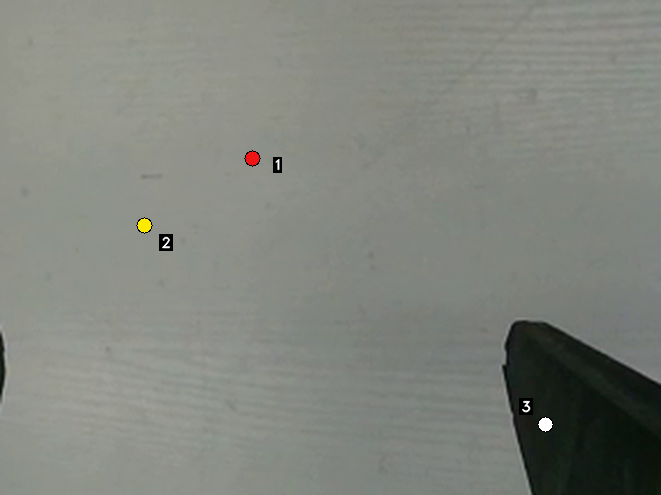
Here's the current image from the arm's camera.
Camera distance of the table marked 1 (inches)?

It's 13 in away.

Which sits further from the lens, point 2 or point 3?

Point 2 is further away.

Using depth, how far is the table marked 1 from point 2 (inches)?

Approximately 2 in.

